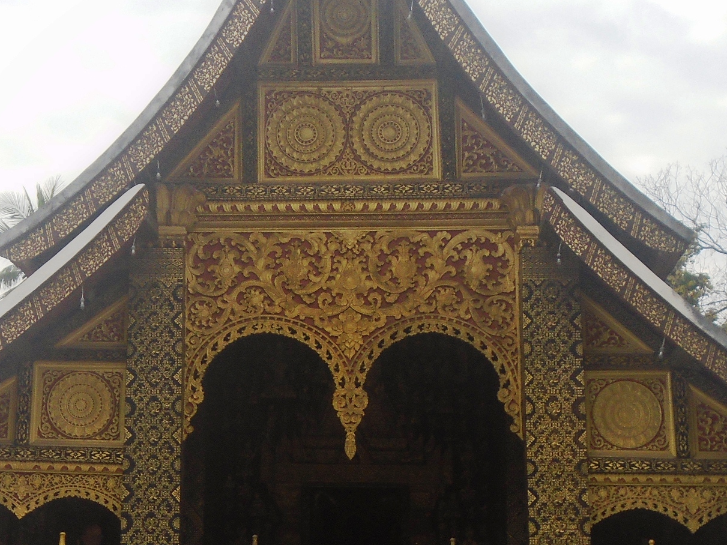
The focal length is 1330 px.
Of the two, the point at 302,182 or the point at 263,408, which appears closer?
the point at 302,182

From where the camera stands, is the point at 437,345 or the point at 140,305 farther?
the point at 437,345

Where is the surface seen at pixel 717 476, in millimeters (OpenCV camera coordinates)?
(2380, 1379, 9016)

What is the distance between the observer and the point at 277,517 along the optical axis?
464 inches

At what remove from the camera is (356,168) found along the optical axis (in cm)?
940

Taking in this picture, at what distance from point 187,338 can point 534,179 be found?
2642 millimetres

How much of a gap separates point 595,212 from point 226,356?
4148mm

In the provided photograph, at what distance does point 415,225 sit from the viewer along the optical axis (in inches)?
367

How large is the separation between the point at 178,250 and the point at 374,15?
86.9 inches

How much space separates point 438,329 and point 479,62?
1831 millimetres

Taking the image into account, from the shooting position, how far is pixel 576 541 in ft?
28.8

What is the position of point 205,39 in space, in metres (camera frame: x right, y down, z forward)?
(-1.07, -1.56, 8.97)

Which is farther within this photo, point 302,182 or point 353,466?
point 353,466

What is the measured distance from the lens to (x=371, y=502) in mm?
12031

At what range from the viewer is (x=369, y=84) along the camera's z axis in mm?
9520

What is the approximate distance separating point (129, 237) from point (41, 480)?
1.81 metres

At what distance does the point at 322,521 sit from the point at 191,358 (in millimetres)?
3361

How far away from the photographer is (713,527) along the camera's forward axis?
36.5ft

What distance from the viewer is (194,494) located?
10.8m

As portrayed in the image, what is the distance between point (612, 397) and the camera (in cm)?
924

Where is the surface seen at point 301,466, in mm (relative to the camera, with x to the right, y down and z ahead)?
(-566, 1760, 11935)
